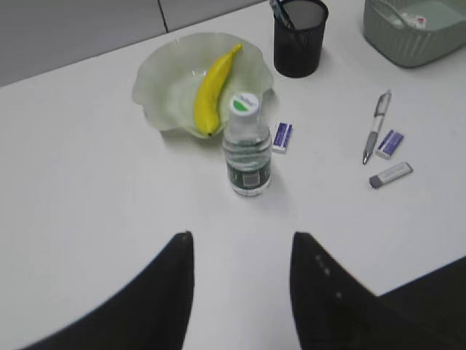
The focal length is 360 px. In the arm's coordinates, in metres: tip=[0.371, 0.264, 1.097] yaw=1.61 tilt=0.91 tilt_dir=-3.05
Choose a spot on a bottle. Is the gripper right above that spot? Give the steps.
Bottle: at (247, 146)
Spot straight below the gripper: (255, 340)
Gap right in the image ~ -0.003 m
Gap up in the image ~ 0.178 m
Image right, in the arm's axes = (cos(yaw), sin(yaw)) = (cos(1.61), sin(1.61)) = (-0.039, 0.999)
Image up, in the arm's axes = (-sin(yaw), cos(yaw)) = (-0.999, -0.039)
Move = gap right * image right + gap up * image up = -0.003 * (-0.039, 0.999) + 0.178 * (-0.999, -0.039) = (-0.178, -0.010) m
New position = tip + move = (0.371, 0.264) + (-0.178, -0.010) = (0.193, 0.254) m
Length of the move = sqrt((-0.178)**2 + (-0.010)**2) = 0.178 m
Lined up (within 0.02 m)? 0.178 >= 0.02, so no
